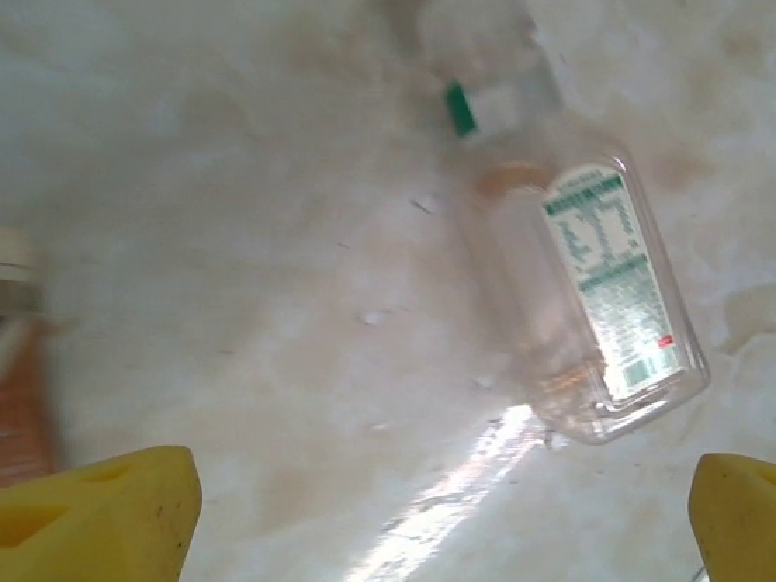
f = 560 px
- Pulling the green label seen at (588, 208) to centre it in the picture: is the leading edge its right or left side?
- left
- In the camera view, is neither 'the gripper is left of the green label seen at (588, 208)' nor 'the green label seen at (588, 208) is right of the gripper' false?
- yes
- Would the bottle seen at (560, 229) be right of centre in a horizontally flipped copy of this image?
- no
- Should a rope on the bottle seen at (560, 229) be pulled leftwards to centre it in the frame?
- yes
